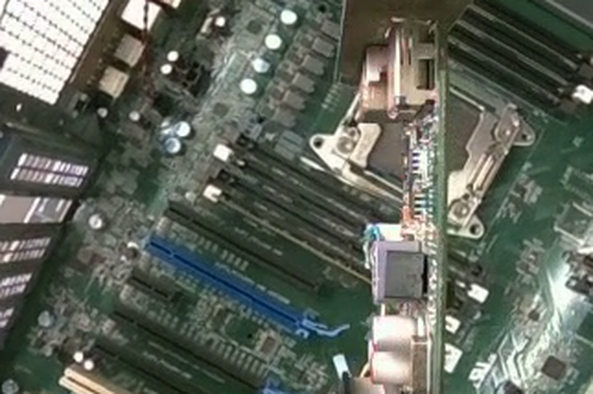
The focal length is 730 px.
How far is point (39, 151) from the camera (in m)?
0.302
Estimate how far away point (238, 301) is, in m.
0.377
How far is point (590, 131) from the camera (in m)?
0.384
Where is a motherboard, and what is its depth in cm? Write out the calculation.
Pixel: (196, 328)
Edges: (71, 99), (586, 386)
Size in pixels = sqrt((586 - 71)^2 + (386 - 99)^2) = 590 px
Physical size ≈ 30.5 cm
Depth = focal length * physical size / size in pixels = 730 * 30.5 / 590 = 37.7 cm
